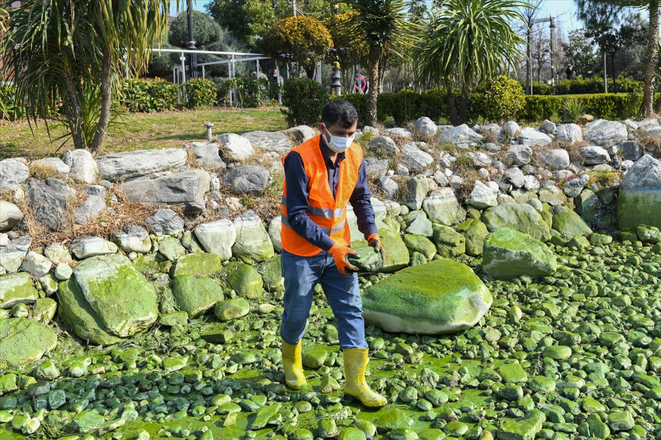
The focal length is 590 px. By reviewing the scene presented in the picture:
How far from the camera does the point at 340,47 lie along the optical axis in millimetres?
15062

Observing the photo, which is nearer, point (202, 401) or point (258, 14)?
point (202, 401)

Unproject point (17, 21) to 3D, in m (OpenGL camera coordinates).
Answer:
(-3.75, 2.38, -7.06)

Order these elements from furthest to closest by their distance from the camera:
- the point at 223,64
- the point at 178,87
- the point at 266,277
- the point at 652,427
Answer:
the point at 223,64 → the point at 178,87 → the point at 266,277 → the point at 652,427

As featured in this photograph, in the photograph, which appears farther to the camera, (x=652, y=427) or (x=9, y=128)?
(x=9, y=128)

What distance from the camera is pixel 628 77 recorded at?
29031 millimetres

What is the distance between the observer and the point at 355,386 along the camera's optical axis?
3730 mm

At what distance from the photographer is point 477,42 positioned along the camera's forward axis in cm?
930

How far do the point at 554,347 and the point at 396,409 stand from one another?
1552 millimetres

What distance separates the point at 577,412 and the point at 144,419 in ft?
8.77

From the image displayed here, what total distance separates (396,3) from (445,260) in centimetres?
500

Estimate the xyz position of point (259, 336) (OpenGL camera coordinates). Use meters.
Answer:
(-0.60, -0.99, -4.99)

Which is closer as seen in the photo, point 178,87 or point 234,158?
point 234,158

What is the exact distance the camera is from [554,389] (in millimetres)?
3898

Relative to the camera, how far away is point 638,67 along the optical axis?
88.3ft

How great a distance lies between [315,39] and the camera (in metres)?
13.6

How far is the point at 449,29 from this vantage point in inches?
371

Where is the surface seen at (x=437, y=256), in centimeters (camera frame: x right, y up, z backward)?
(127, -43, -704)

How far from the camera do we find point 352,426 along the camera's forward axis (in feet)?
11.5

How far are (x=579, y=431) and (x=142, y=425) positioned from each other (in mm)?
2605

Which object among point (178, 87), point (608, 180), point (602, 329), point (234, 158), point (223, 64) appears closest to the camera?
point (602, 329)

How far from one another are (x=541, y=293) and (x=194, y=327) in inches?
133

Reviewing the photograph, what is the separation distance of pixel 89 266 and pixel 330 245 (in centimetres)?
296
